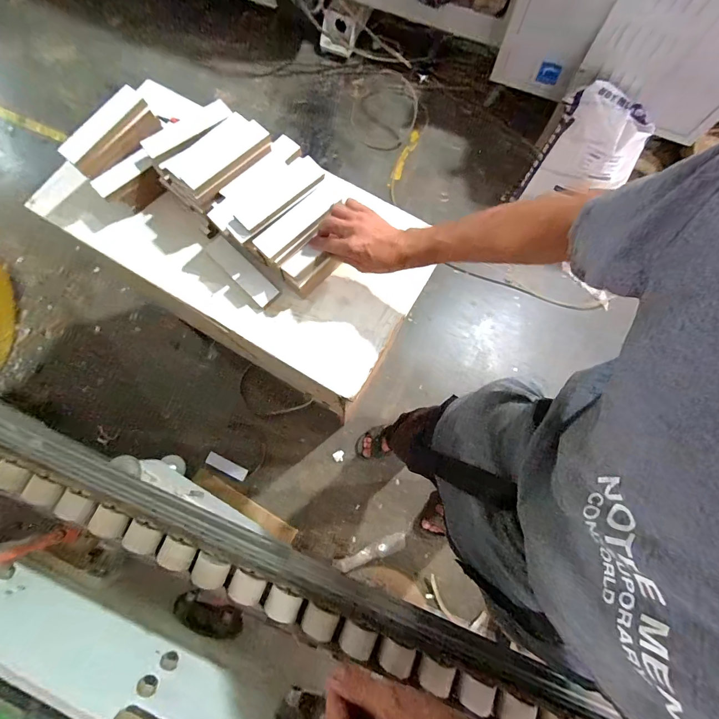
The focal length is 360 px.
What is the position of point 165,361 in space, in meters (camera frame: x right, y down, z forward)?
(-0.708, 0.009, 1.326)

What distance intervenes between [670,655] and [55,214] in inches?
36.33

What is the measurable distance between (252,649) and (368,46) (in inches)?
86.58

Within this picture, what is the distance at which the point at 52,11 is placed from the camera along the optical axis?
1693 millimetres

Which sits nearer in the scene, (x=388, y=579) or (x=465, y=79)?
(x=388, y=579)

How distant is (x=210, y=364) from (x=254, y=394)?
20.5 centimetres

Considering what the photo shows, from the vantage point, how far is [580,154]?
1335 millimetres

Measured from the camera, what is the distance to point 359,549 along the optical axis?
3.881ft

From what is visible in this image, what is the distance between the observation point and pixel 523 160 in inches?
65.49

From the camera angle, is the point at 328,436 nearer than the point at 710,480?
No

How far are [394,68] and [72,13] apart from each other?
5.593ft

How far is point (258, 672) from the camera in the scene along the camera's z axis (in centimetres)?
48.4

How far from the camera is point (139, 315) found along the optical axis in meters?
1.385

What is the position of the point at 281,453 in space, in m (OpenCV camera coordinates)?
(-0.272, 0.329, 1.273)

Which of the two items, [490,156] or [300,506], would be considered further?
[490,156]

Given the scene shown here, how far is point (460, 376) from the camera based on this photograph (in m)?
1.371

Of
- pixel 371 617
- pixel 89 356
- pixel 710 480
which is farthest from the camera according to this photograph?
pixel 89 356

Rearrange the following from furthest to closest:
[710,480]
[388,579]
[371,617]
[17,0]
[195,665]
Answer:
[17,0] > [388,579] > [195,665] > [371,617] > [710,480]

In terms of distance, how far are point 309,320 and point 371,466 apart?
0.797 meters

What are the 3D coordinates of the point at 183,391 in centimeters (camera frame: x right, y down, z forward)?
(-61.9, 11.2, 128.3)

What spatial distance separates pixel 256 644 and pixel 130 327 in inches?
48.80

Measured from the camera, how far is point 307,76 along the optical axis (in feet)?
5.919

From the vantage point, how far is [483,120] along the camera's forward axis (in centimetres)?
168.4
